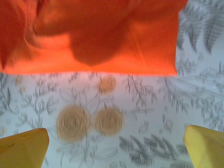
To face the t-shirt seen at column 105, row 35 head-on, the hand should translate nine millimetres to the left and fifty-nine millimetres up.
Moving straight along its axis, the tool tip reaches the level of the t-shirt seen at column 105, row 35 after fifty-four millimetres.
